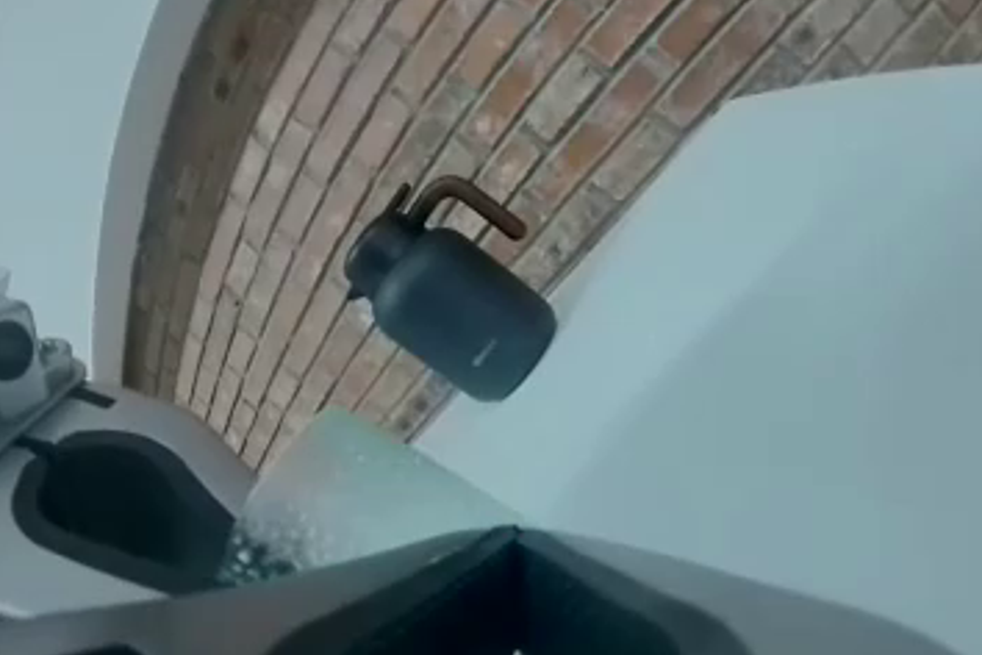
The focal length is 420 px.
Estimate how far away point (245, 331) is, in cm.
72.6
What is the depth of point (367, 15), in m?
0.46
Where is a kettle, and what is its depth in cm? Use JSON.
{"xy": [453, 298], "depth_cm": 38.5}
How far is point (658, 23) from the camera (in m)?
0.42
